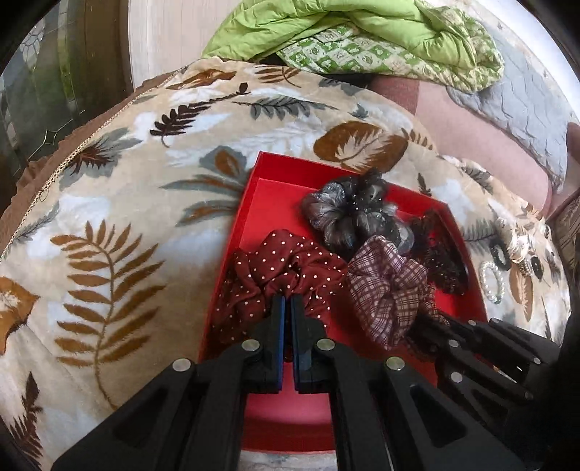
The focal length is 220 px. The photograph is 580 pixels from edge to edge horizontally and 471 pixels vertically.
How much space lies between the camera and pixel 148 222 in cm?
17.9

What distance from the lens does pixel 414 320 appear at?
0.393 ft

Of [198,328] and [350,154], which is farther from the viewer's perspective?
[350,154]

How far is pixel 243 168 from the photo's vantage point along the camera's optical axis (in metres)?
0.240

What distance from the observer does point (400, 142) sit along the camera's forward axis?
0.931 ft

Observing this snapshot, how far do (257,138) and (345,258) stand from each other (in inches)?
8.34

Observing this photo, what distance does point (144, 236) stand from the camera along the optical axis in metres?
0.171

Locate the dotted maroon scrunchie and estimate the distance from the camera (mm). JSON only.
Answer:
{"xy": [283, 268], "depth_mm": 133}

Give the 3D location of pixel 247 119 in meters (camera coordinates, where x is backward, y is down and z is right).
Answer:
(-0.297, -0.188, -0.062)

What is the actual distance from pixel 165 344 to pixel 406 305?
0.515 ft

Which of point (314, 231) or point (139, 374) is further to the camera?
point (314, 231)

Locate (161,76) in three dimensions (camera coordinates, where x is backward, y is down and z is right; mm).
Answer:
(-378, -427, -324)

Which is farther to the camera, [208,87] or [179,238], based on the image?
[208,87]

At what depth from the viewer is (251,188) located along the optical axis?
196 millimetres

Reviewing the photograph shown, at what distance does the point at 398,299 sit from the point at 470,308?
5.00 inches

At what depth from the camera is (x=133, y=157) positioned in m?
0.229

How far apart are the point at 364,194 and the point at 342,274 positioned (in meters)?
0.078

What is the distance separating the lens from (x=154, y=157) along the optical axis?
0.233 meters
